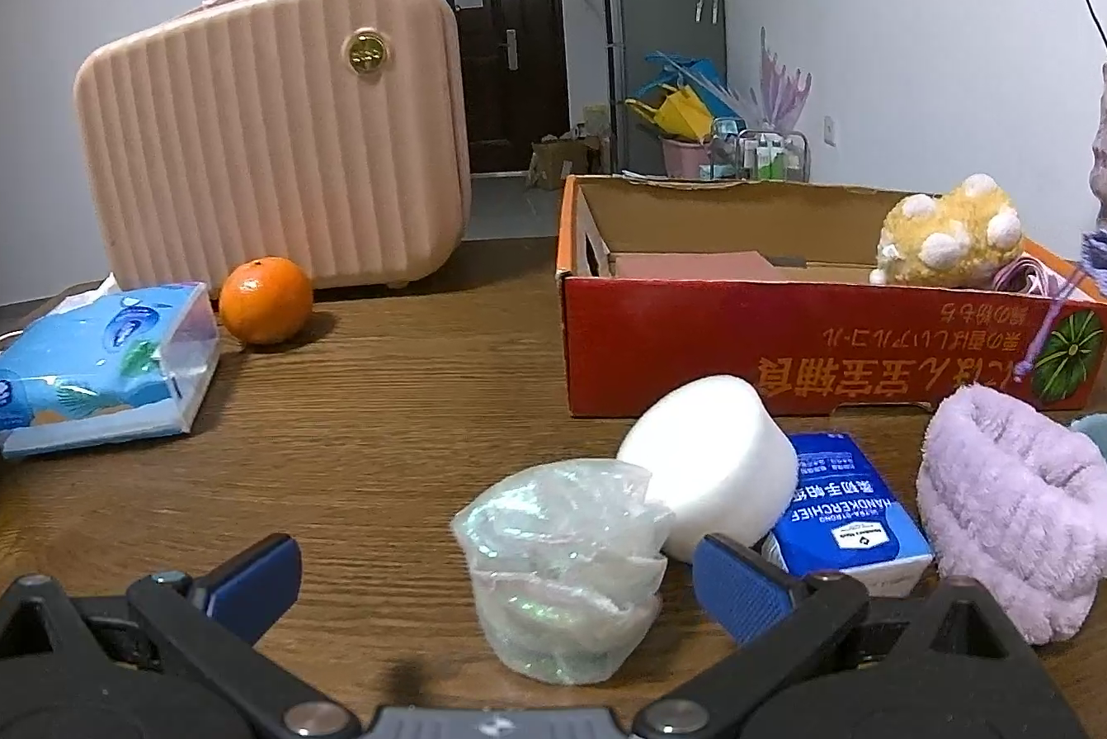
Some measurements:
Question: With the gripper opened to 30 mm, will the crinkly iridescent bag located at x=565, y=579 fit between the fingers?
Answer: No

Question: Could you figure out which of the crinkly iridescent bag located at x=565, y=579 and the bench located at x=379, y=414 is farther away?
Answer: The bench

